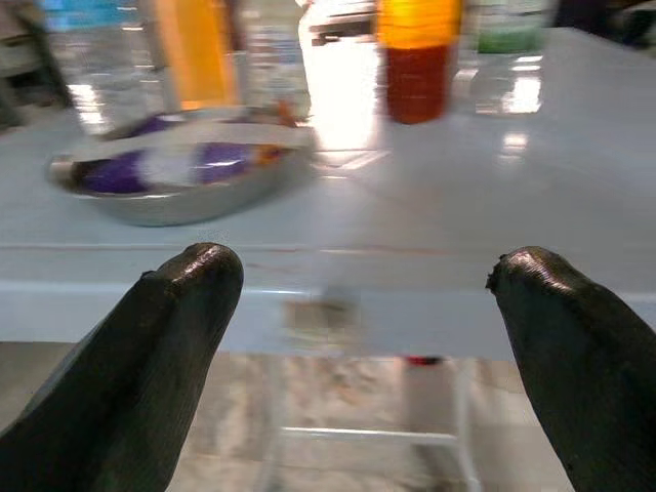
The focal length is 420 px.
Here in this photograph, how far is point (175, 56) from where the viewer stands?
35.9cm

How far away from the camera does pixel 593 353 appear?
67 millimetres

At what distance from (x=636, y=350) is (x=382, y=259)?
147 millimetres

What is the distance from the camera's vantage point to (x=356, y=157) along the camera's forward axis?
1.059ft

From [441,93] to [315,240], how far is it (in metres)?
0.210

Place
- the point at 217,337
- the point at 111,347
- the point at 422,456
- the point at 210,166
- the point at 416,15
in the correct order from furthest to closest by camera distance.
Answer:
the point at 422,456, the point at 416,15, the point at 210,166, the point at 217,337, the point at 111,347

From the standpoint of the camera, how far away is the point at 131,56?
0.348 m

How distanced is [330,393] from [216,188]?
86.1 cm

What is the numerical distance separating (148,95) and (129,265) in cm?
21.1

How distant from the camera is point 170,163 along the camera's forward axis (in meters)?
0.247

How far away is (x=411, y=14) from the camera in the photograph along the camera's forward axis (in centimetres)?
32.4

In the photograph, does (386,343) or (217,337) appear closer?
(217,337)

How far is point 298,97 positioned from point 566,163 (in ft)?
0.734

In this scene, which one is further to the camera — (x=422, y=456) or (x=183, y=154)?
(x=422, y=456)

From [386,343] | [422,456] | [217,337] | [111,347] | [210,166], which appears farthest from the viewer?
[422,456]

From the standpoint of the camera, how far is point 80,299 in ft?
0.661

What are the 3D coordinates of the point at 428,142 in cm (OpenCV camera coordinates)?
(8.4, -8.1, 34.4)

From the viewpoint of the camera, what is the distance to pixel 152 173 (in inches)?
9.58

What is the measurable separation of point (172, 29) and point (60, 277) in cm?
23.7

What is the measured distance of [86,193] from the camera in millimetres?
234

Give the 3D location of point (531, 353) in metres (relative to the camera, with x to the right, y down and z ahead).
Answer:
(0.042, 0.023, 0.085)

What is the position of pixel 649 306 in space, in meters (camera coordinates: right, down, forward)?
(0.129, 0.027, 0.166)

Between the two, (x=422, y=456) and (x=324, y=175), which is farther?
(x=422, y=456)
